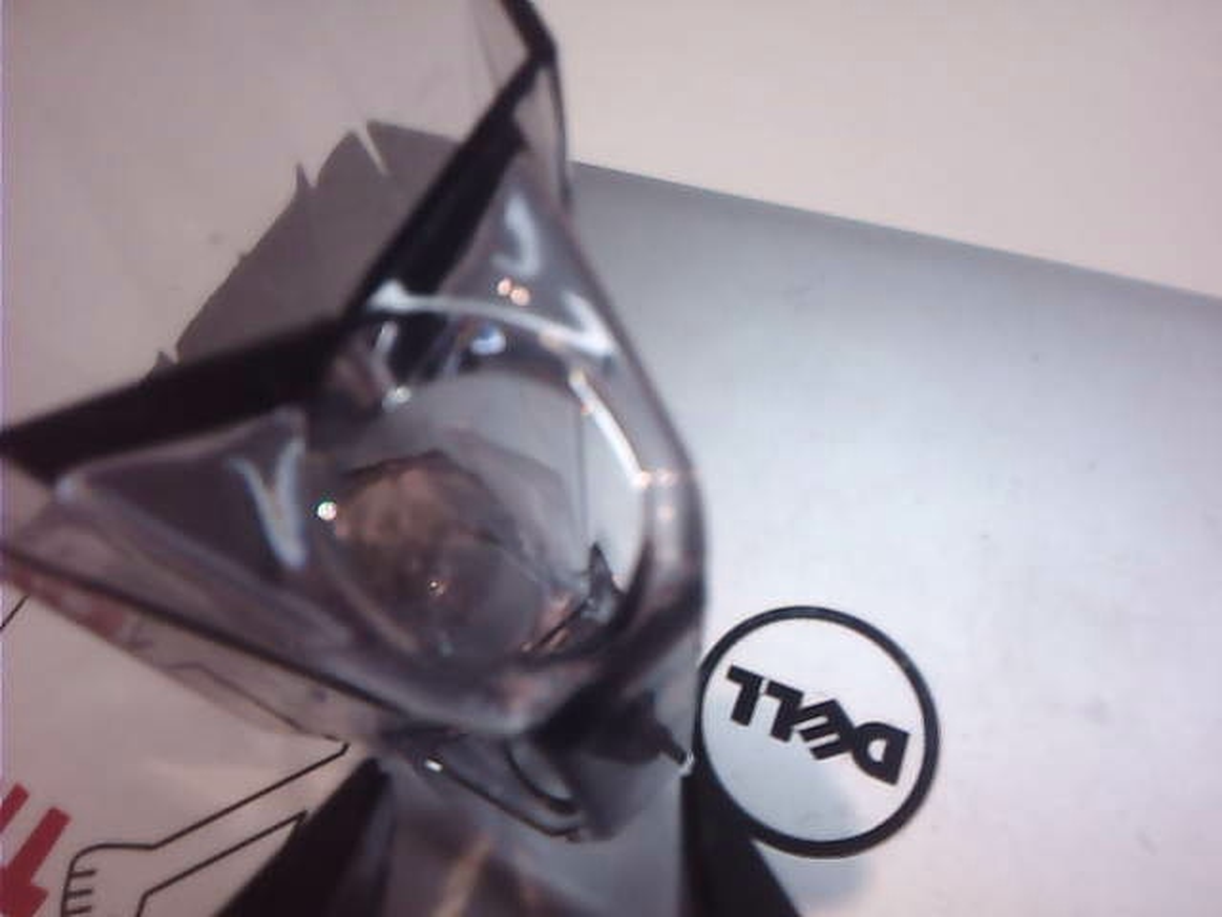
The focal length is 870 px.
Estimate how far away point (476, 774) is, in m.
0.14
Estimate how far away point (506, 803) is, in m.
0.14
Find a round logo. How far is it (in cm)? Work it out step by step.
Location: (816, 725)
Edges: (818, 608), (818, 854)
Span in pixels = 854 − 608 = 246 px
Actual span ≈ 4.0 cm
Depth = focal length × actual span ÷ span in pixels = 870 × 4.0 ÷ 246 = 14.1 cm
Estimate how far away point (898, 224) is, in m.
0.20
